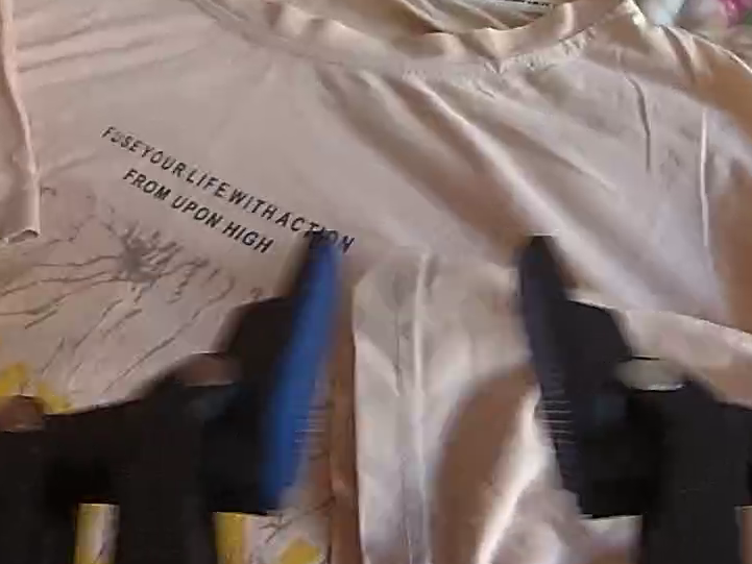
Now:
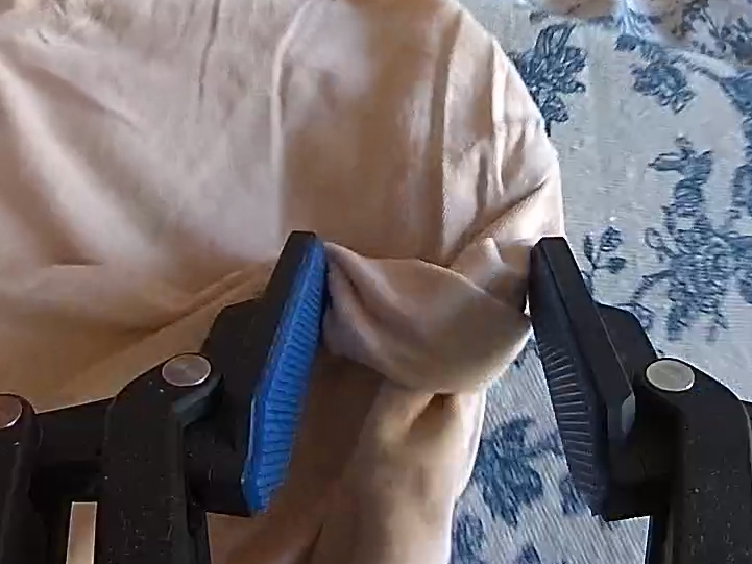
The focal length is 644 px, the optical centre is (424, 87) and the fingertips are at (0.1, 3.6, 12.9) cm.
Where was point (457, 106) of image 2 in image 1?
out of view
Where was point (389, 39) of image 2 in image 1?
out of view
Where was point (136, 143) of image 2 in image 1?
[608, 200]
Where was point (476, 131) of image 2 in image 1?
out of view
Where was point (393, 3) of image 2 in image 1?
out of view
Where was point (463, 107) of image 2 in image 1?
out of view
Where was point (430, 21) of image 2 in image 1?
out of view
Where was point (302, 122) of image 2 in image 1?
[721, 200]
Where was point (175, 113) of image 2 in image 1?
[632, 179]
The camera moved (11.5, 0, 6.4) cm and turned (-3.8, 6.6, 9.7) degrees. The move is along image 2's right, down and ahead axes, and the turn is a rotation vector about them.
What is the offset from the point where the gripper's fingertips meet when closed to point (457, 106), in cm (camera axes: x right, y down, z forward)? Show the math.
Match in image 1: out of view, so can't triangulate
Estimated depth ≈ 14.3 cm
Right of the camera = (x - centre x) * depth / focal length = (457 - 424) * 14.3 / 644 = 0.7 cm
Down from the camera = (y - centre y) * depth / focal length = (106 - 87) * 14.3 / 644 = 0.4 cm
Offset = (right, down, depth) - fingertips = (0.7, 0.4, 14.3) - (0.1, 3.6, 12.9) = (0.6, -3.2, 1.4) cm
Would the fingertips close on that exact spot? no
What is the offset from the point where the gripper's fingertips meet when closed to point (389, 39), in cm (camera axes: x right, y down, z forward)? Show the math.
Match in image 1: out of view, so can't triangulate
Estimated depth ≈ 16.2 cm
Right of the camera = (x - centre x) * depth / focal length = (389 - 424) * 16.2 / 644 = -0.9 cm
Down from the camera = (y - centre y) * depth / focal length = (39 - 87) * 16.2 / 644 = -1.2 cm
Offset = (right, down, depth) - fingertips = (-0.9, -1.2, 16.2) - (0.1, 3.6, 12.9) = (-1.0, -4.8, 3.3) cm
Would the fingertips close on that exact spot? no
